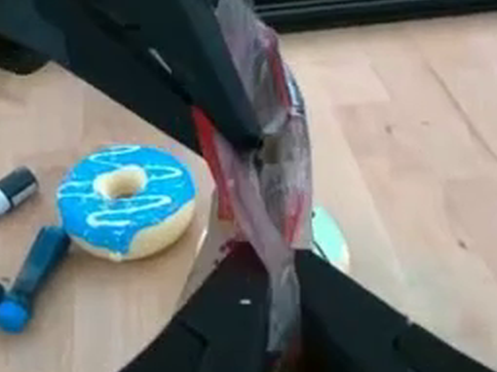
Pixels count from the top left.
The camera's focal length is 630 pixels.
The real-world width of the donut seen at 127,191 is close to eight centimetres.
